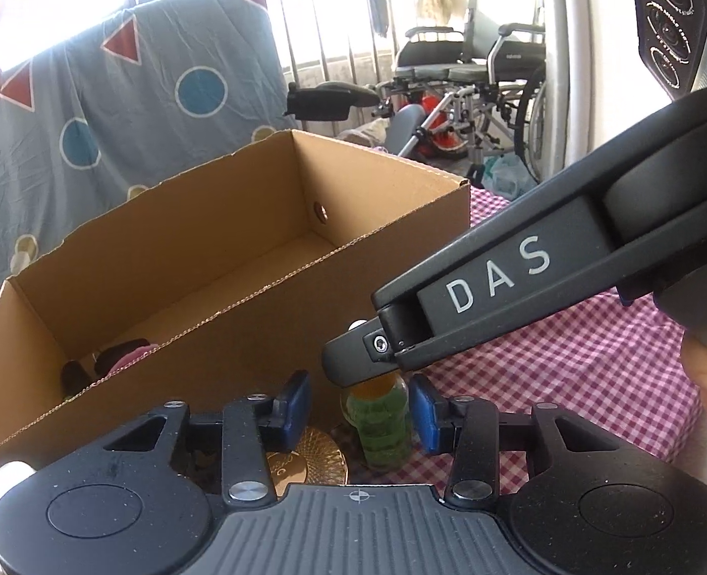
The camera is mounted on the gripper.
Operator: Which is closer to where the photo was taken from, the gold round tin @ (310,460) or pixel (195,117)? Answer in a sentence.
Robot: The gold round tin @ (310,460) sits closer.
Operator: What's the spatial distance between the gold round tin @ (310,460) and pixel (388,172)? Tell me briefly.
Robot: Estimated: 0.178 meters.
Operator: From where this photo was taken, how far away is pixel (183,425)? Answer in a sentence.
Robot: The camera is 0.085 meters from pixel (183,425).
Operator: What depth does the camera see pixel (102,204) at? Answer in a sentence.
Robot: Pixel (102,204) sits about 1.250 meters away.
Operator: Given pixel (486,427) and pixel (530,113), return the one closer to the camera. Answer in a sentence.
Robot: That's pixel (486,427).
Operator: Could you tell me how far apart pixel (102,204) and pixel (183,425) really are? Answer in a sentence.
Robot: That's roughly 1.552 meters.
